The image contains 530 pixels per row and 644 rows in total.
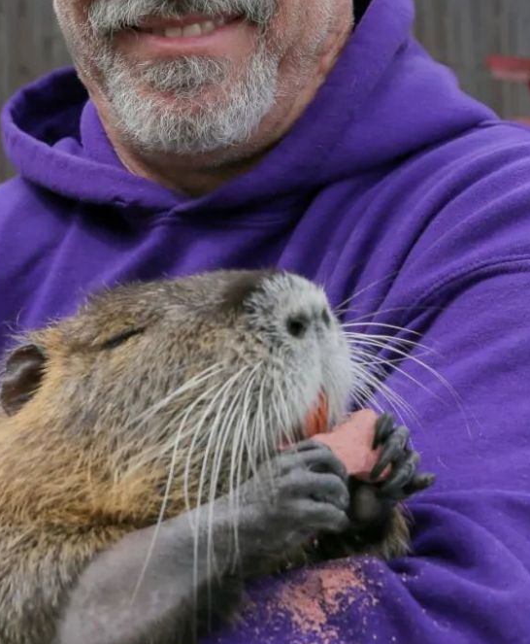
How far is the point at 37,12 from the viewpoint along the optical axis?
8.28 metres

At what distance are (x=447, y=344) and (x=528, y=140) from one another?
0.41m

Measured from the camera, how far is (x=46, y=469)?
5.50 feet

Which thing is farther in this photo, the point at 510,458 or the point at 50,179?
the point at 50,179

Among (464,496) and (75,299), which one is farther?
(75,299)

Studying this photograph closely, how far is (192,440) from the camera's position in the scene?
5.17ft

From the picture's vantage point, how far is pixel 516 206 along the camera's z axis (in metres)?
1.67

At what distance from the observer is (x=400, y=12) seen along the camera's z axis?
2.11m

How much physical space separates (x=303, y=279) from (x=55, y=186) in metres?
0.70

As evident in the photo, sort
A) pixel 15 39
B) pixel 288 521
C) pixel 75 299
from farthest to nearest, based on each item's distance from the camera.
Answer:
pixel 15 39 → pixel 75 299 → pixel 288 521

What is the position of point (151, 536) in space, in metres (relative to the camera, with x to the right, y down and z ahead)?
(-0.11, 0.21, 1.46)

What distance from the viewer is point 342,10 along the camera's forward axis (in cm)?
207

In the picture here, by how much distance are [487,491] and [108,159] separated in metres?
1.07

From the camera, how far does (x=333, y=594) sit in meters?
1.34

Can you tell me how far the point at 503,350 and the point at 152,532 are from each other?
0.41 m

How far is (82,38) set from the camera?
2124 millimetres

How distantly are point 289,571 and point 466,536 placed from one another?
0.17 metres

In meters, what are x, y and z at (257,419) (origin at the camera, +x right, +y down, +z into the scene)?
(-0.01, 0.10, 1.58)

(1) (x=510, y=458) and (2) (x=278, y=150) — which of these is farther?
(2) (x=278, y=150)

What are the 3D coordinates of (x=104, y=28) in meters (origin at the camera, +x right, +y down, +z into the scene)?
(-0.23, -0.42, 2.07)

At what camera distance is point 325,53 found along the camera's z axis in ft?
6.79

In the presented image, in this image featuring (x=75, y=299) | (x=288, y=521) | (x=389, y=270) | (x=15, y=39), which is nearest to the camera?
(x=288, y=521)

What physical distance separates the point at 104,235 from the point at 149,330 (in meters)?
0.50
